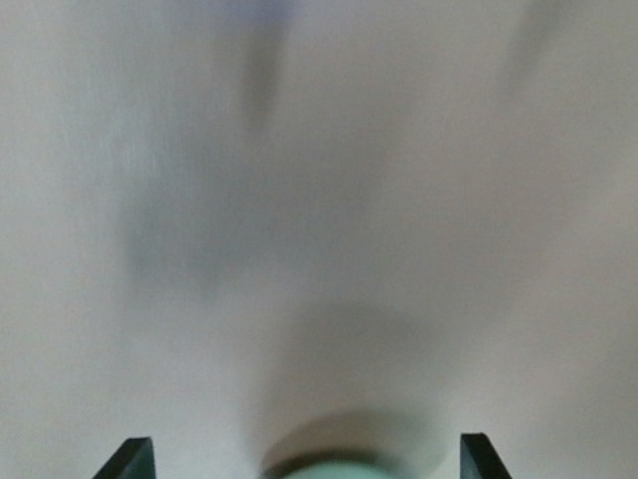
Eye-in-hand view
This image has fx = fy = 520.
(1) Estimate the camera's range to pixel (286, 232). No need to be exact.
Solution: Approx. 0.23 m.
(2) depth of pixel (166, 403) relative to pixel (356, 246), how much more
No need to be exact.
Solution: Approx. 0.06 m.
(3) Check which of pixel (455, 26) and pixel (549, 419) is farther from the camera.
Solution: Pixel (549, 419).
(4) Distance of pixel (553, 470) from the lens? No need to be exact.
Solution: Approx. 0.41 m.
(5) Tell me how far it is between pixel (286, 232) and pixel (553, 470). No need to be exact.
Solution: Approx. 0.33 m.
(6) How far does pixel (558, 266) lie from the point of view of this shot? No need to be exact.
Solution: Approx. 0.26 m.
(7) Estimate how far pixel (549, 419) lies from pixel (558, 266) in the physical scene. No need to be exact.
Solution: Approx. 0.15 m.
